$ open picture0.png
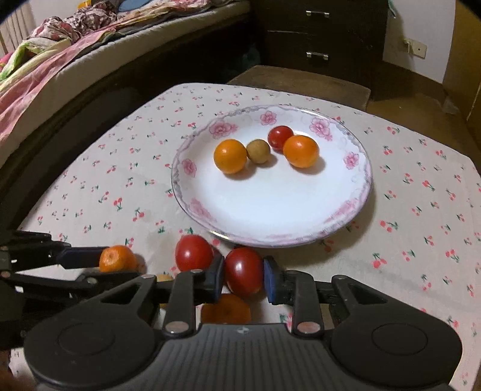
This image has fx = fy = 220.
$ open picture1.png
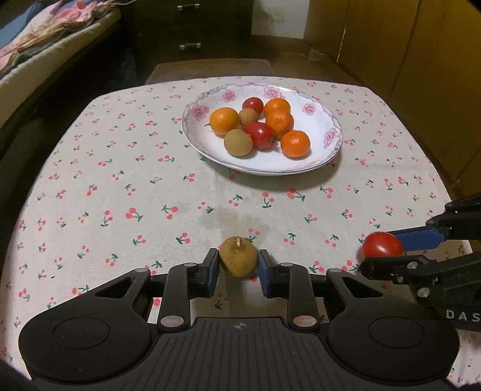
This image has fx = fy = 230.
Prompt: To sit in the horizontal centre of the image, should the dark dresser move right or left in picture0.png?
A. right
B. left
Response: B

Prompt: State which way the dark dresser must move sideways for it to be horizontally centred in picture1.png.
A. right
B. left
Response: A

